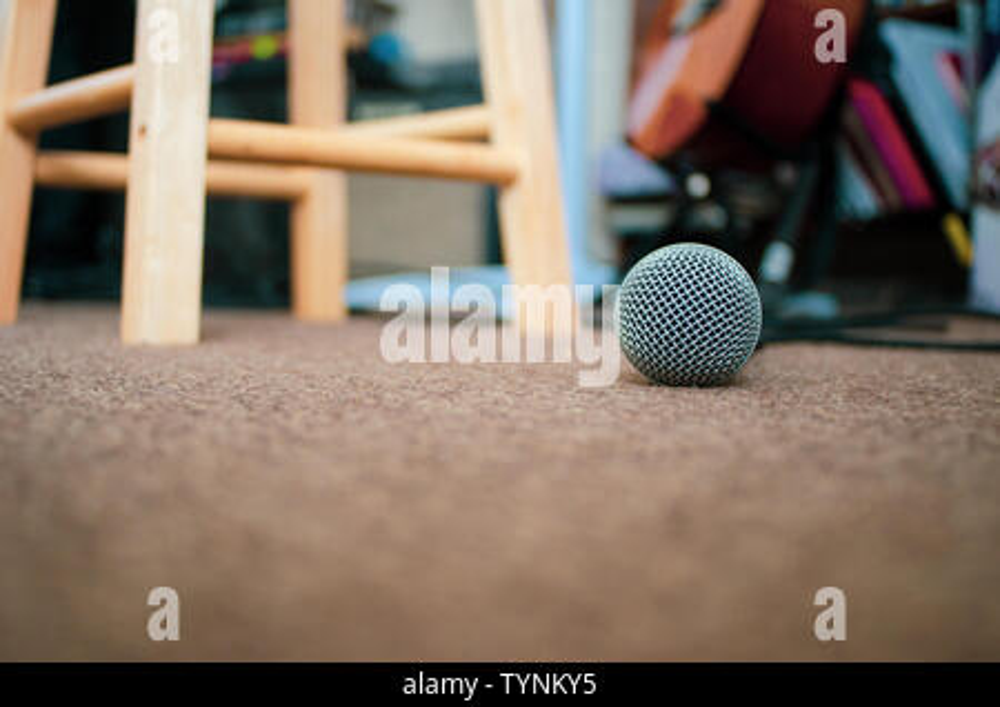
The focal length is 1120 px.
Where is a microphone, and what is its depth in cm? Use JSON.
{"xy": [687, 316], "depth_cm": 39.2}
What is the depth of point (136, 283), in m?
0.484
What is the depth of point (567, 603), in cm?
23.0
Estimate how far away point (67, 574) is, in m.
0.235
